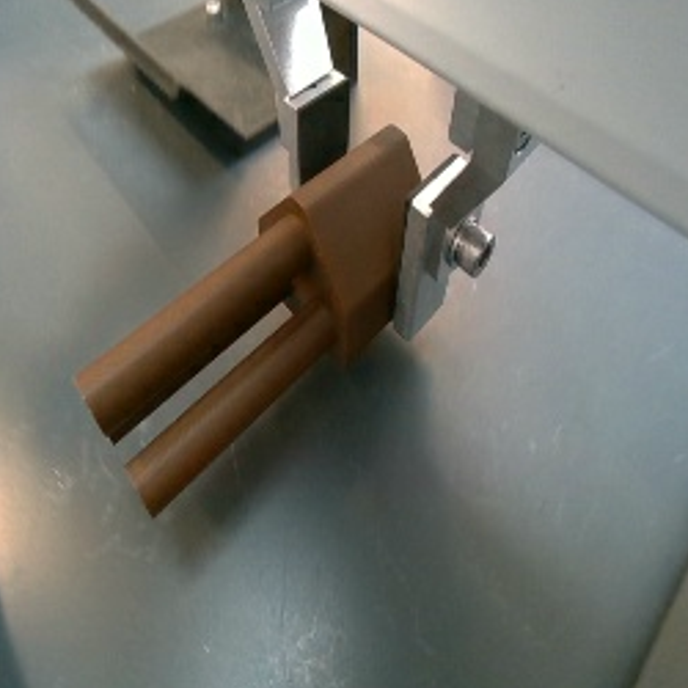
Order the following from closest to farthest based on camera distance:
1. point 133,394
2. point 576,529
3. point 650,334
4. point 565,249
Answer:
point 133,394 → point 576,529 → point 650,334 → point 565,249

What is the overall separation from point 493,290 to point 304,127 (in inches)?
3.41

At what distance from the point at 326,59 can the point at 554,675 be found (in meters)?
0.141

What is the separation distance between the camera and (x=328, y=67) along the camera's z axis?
0.131m

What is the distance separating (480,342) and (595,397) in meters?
0.039

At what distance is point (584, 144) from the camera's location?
0.061 metres

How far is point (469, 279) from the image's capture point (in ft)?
0.560

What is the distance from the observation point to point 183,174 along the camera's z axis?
205mm

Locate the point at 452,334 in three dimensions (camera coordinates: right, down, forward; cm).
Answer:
(4.0, -0.3, 15.8)

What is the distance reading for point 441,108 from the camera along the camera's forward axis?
230 mm

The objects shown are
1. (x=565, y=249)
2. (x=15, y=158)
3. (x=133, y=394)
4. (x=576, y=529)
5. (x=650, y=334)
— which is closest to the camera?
(x=133, y=394)

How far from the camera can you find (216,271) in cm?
10.8

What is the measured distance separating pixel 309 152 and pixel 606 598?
127 millimetres

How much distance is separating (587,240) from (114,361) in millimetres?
179

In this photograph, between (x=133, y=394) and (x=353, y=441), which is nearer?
(x=133, y=394)

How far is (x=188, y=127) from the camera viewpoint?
224 mm

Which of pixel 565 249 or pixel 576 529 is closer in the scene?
pixel 576 529

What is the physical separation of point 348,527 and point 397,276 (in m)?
0.056

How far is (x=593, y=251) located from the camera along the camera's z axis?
0.582 ft

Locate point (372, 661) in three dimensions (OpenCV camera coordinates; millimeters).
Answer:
(7, 60, 108)

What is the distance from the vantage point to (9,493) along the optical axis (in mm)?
130

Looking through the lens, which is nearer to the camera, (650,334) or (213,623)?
(213,623)

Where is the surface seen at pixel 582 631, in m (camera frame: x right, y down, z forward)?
(0.062, 0.056, 0.111)
